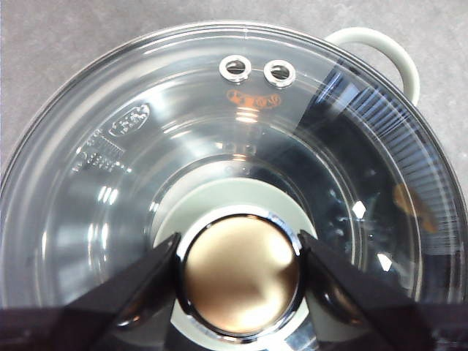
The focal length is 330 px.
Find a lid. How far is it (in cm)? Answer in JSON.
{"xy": [176, 129], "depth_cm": 18.6}
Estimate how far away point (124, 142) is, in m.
0.18
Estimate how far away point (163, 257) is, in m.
0.09
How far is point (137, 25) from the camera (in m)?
0.33
